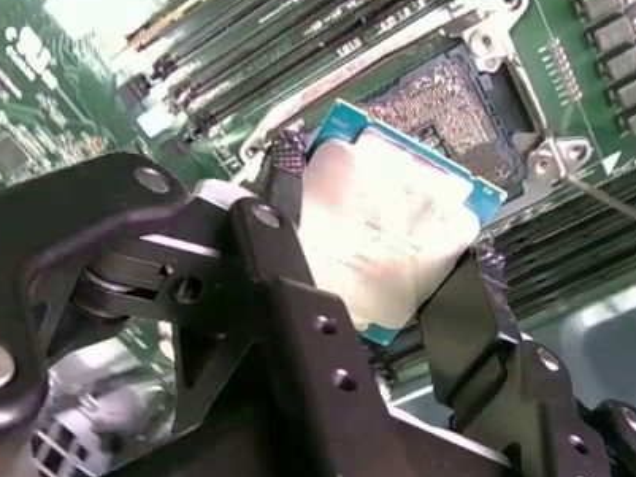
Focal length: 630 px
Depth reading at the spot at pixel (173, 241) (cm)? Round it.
The range from the camera to the spot at pixel (173, 241) is 10 cm.

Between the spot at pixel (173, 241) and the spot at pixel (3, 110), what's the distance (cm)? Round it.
The straight-line distance between the spot at pixel (173, 241) and the spot at pixel (3, 110) is 15 cm.

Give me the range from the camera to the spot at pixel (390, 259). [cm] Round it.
The spot at pixel (390, 259) is at a depth of 15 cm.

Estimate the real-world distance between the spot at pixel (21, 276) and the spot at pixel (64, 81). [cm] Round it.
From the spot at pixel (21, 276) to the spot at pixel (64, 81) it is 15 cm.

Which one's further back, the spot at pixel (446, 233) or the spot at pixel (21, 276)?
When the spot at pixel (446, 233) and the spot at pixel (21, 276) are compared by camera distance, the farther is the spot at pixel (446, 233).

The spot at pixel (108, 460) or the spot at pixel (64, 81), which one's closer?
Between the spot at pixel (64, 81) and the spot at pixel (108, 460), the one more in the foreground is the spot at pixel (64, 81).

